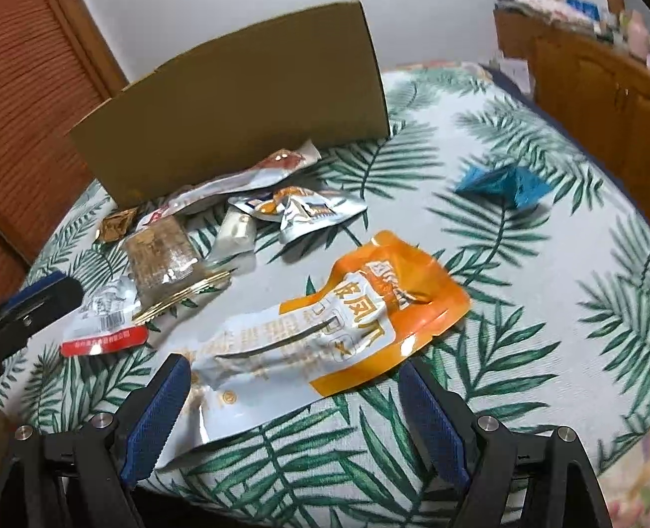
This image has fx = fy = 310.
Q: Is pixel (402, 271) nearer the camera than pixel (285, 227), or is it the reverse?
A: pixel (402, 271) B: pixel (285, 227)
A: A
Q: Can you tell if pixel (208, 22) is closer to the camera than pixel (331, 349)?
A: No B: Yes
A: A
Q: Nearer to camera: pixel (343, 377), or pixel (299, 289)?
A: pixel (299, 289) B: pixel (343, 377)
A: B
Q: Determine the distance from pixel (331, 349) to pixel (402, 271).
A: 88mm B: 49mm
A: B
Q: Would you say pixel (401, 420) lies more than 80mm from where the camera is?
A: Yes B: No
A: A
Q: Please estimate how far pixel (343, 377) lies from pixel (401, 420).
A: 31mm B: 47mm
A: A
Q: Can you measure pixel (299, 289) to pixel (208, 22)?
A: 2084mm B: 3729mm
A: A
